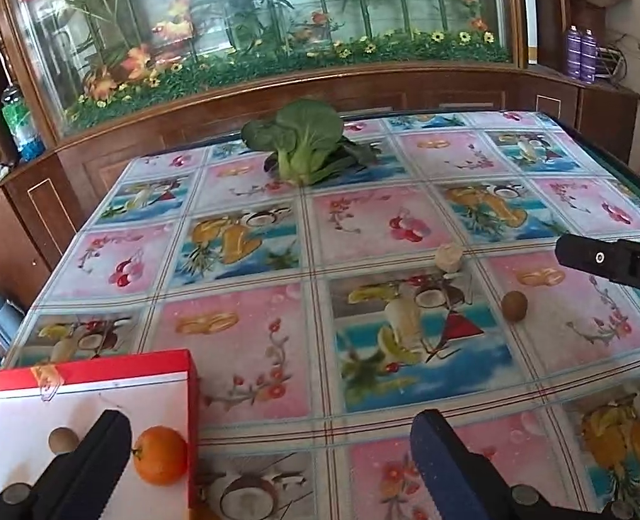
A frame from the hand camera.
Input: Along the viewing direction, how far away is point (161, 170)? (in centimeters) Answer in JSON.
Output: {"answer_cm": 57.5}
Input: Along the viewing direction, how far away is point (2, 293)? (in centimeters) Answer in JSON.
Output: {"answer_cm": 127.1}
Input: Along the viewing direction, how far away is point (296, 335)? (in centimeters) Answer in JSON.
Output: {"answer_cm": 27.7}
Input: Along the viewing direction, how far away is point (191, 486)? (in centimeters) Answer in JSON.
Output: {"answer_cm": 16.5}
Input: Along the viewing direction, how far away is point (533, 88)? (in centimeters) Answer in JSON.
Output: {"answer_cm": 122.4}
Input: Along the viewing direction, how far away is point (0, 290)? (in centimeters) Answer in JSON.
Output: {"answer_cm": 126.3}
